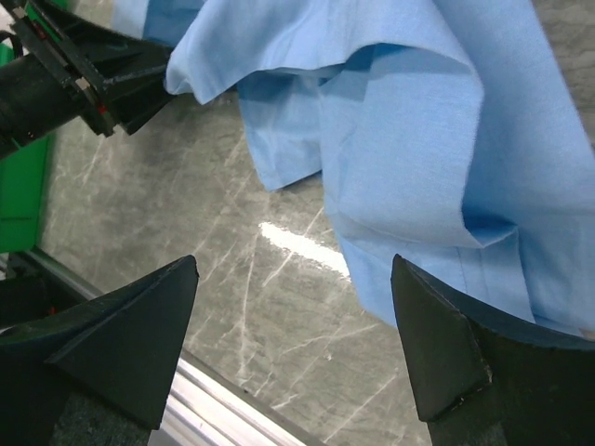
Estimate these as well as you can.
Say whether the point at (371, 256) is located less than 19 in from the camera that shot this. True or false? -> True.
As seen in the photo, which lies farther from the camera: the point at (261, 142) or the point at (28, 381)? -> point at (261, 142)
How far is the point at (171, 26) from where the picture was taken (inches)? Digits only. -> 12.7
